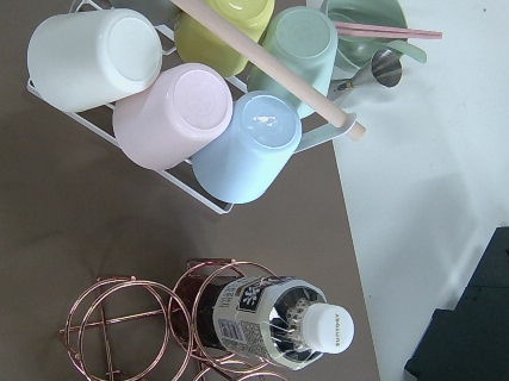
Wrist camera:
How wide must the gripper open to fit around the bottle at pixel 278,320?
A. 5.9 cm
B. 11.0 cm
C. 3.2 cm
A. 5.9 cm
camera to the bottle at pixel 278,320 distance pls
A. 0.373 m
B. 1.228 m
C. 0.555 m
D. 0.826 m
A. 0.373 m
